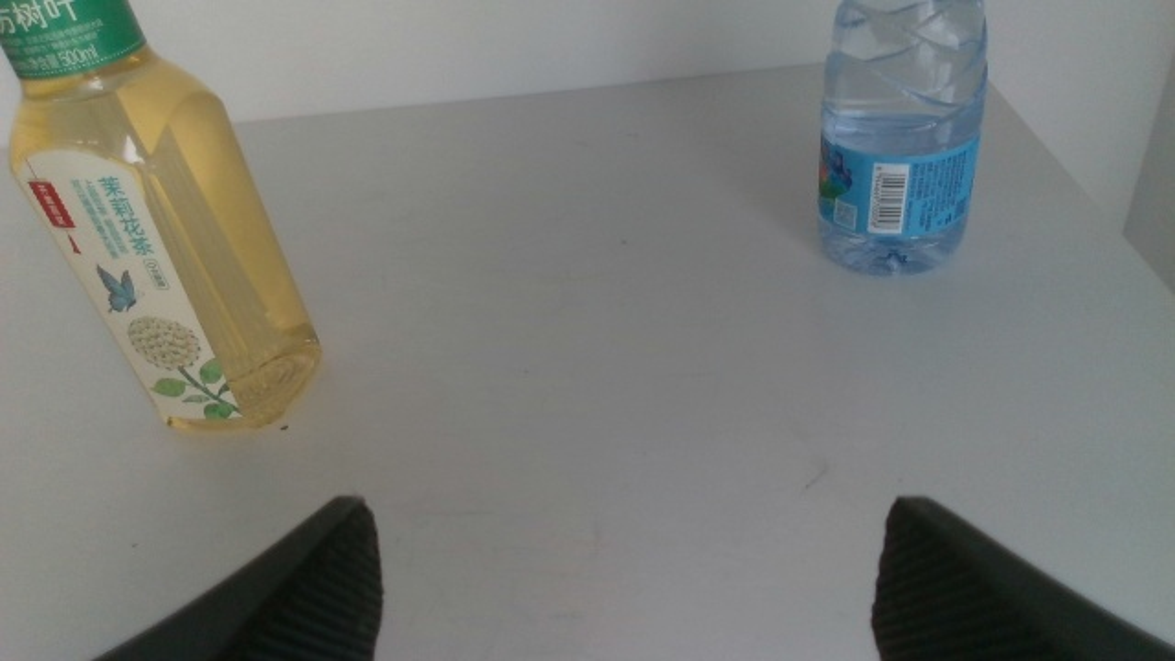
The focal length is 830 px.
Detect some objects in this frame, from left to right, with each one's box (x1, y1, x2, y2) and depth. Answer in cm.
- yellow tea bottle: [0, 0, 319, 430], 27.3 cm
- clear plastic water bottle: [819, 0, 988, 275], 32.6 cm

